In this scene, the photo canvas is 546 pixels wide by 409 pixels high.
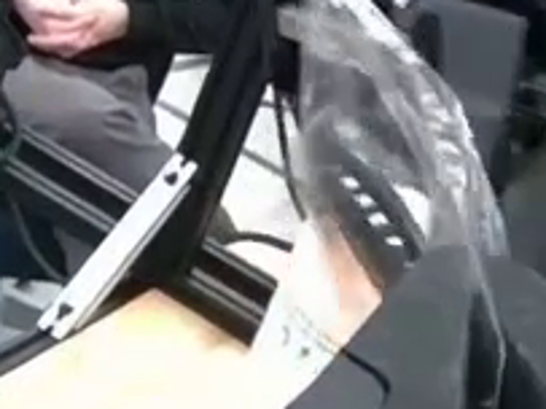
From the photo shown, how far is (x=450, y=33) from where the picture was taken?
20.3cm

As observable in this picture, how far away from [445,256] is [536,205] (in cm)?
8.5

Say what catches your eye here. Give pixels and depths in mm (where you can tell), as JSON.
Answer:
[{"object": "table", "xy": [100, 391], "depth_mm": 576}, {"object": "clear wrap", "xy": [410, 221]}]

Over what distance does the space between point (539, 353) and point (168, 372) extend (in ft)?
1.824

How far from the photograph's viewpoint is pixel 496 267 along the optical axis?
97 mm

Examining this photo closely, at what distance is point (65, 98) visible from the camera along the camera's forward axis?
2.925 feet

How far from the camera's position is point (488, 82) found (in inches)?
7.73

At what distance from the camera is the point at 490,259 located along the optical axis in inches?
3.94

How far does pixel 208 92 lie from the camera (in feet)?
2.091

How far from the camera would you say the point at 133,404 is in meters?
0.575

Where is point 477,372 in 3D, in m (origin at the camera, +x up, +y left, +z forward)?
(-0.016, -0.020, 0.086)

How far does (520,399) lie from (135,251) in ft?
1.890

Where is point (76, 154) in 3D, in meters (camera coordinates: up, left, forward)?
(0.045, 0.168, 0.786)

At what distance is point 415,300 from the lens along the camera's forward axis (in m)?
0.088
